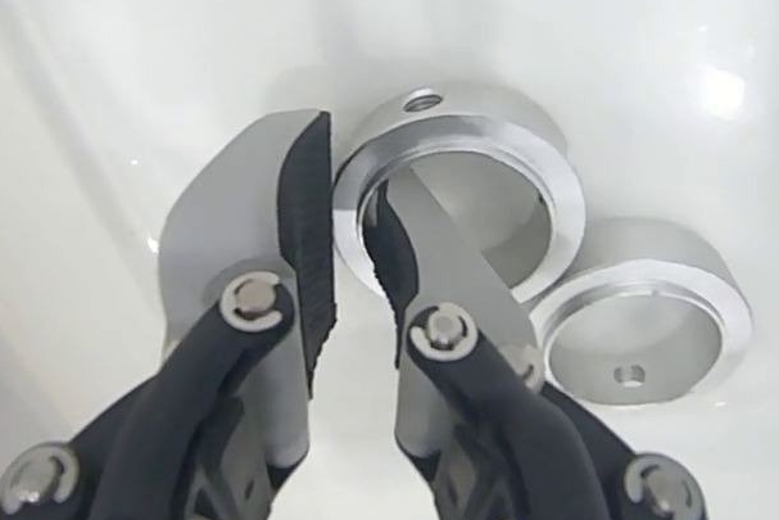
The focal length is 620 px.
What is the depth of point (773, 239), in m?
0.13
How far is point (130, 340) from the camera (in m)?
0.17
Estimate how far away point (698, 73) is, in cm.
11.3
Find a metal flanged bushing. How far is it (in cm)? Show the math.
Location: (525, 209)
Edges: (336, 179), (584, 199)
Apparent size = sqrt((584 - 336)^2 + (199 - 179)^2) = 249 px
Real size: about 4.7 cm
Depth = focal length * real size / apparent size = 620 * 4.7 / 249 = 11.7 cm
